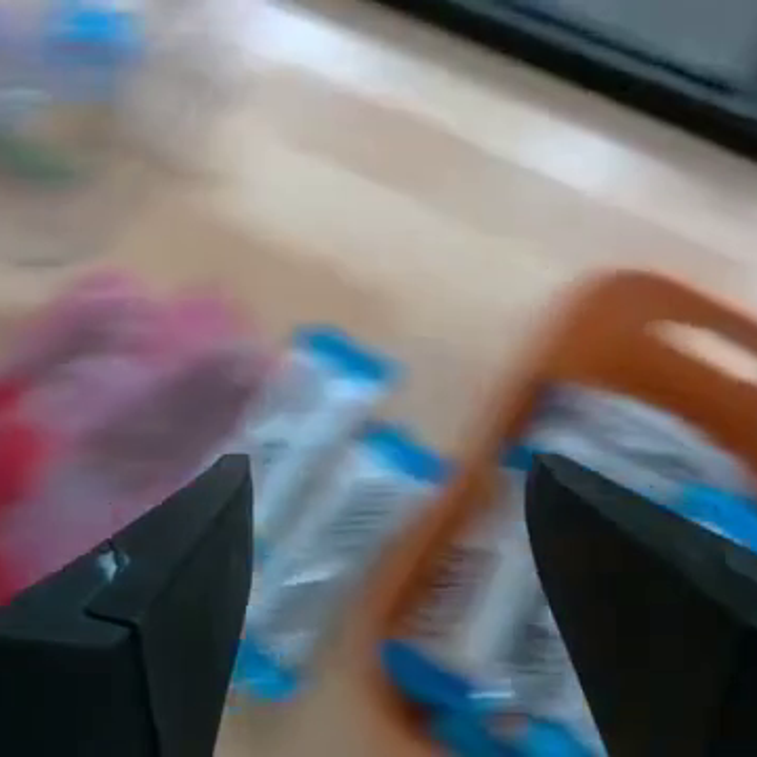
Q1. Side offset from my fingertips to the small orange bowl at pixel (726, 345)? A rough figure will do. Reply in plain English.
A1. Centering the tool tip on the small orange bowl at pixel (726, 345) calls for a sideways translation of 11 cm to the right.

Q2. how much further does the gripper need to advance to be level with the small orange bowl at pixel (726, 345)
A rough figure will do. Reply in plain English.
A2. The fingertips would come level with the small orange bowl at pixel (726, 345) after a forward move of 10 cm.

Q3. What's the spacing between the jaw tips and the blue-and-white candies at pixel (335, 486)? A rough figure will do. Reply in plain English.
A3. The blue-and-white candies at pixel (335, 486) lie roughly 12 cm from the fingertips.

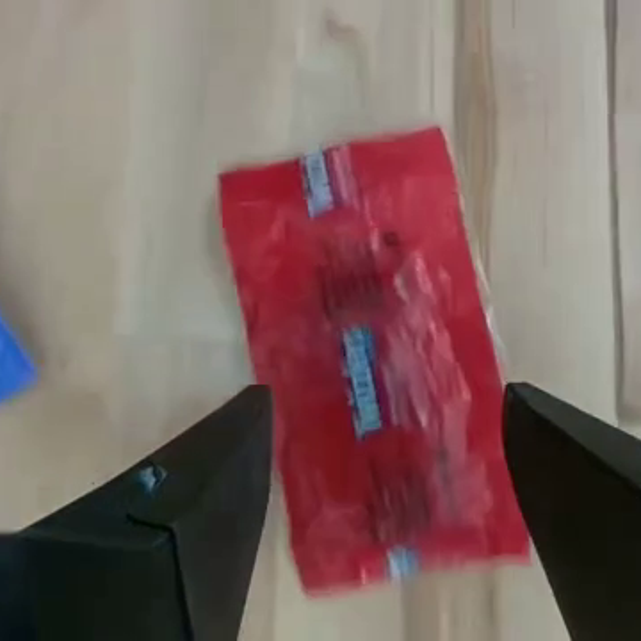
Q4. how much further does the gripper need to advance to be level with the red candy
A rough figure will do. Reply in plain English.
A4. The fingertips would come level with the red candy after a forward move of 4 cm.

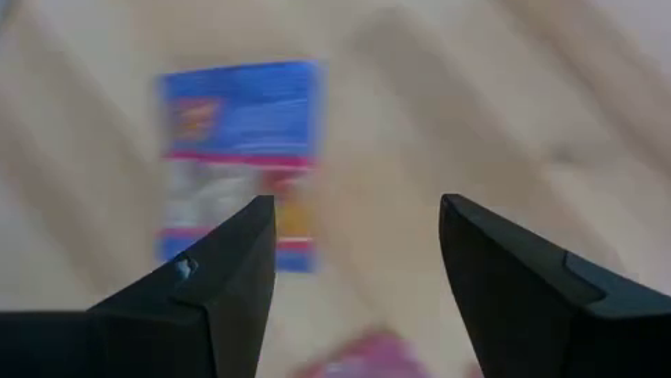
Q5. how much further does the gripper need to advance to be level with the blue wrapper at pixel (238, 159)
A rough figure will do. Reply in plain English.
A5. The fingertips would come level with the blue wrapper at pixel (238, 159) after a forward move of 9 cm.

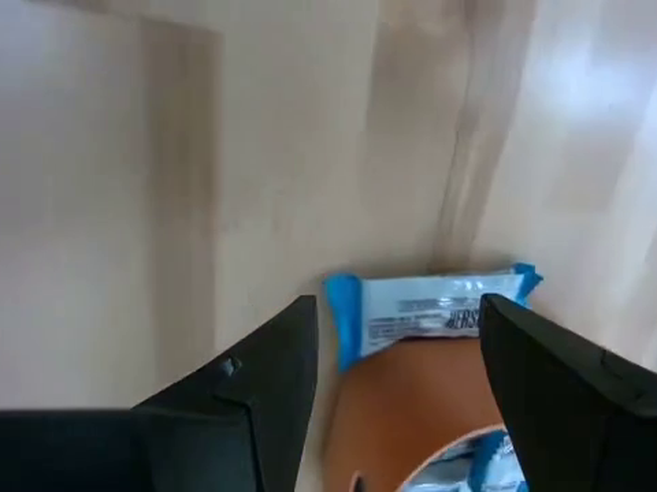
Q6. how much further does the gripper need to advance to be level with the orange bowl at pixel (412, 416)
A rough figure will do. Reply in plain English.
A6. The fingertips would come level with the orange bowl at pixel (412, 416) after a forward move of 2 cm.

